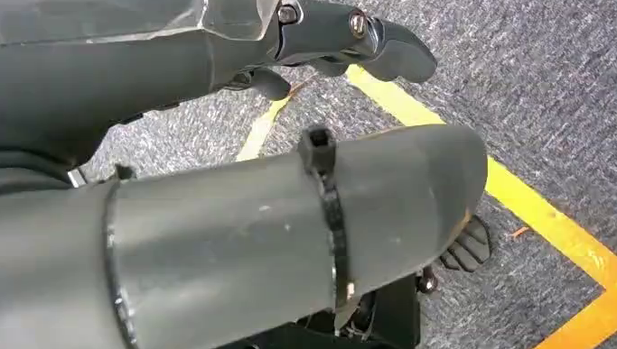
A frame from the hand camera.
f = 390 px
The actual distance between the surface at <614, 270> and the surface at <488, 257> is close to 15 cm.
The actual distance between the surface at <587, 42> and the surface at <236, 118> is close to 63 cm.
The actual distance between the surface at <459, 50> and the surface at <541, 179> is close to 21 cm.
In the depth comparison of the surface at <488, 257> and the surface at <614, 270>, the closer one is the surface at <614, 270>.
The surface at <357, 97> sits 65 cm from the camera.
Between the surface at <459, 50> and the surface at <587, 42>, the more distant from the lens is the surface at <459, 50>.
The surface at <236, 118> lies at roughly 83 cm from the camera.
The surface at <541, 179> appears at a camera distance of 50 cm.
